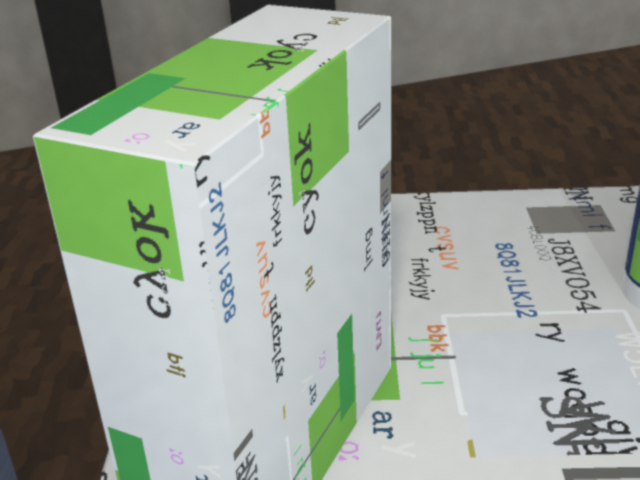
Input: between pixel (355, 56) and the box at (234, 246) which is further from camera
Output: pixel (355, 56)
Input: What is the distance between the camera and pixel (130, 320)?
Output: 11.9 inches
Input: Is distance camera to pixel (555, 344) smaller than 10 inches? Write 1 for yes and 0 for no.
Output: 0
